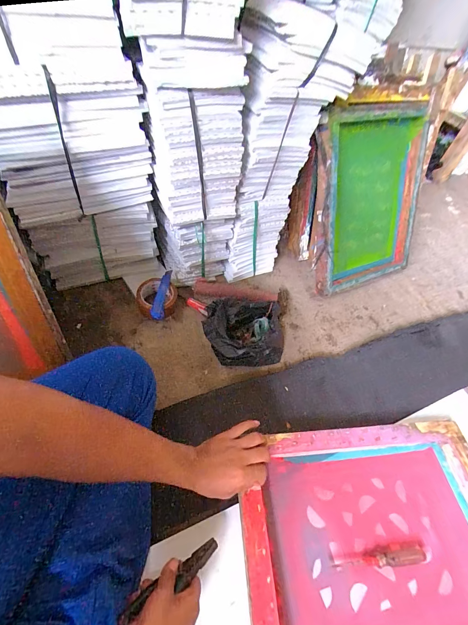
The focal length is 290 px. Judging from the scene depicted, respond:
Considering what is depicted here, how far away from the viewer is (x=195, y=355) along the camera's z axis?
69.5 centimetres

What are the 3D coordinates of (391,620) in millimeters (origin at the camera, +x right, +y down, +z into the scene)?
(241, 472, 438)

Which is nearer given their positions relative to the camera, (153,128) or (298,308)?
(153,128)

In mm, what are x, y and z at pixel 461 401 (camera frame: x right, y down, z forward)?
(529, 206, 662)

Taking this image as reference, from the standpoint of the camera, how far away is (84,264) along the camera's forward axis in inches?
28.71

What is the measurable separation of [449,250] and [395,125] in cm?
54.3

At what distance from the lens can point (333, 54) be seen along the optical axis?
19.03 inches

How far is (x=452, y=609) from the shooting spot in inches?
17.61

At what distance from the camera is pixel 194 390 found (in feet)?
2.09

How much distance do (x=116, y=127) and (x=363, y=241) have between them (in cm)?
69.5

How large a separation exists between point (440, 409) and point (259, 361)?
424 millimetres

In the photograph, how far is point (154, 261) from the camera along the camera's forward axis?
806 mm

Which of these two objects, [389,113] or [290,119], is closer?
[290,119]

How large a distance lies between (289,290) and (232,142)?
433 mm

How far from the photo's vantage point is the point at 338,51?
19.03 inches

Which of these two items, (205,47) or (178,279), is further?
(178,279)

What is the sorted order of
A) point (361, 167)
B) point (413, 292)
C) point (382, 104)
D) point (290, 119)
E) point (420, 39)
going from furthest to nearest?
point (420, 39), point (413, 292), point (361, 167), point (382, 104), point (290, 119)

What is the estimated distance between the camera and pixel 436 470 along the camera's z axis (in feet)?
1.89

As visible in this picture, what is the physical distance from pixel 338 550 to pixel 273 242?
2.299 ft

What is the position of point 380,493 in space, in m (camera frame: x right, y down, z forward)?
(0.279, 0.344, 0.544)

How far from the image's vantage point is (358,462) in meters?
0.57

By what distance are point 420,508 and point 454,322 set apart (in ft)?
1.65

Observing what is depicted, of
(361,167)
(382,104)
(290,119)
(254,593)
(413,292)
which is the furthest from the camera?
(413,292)
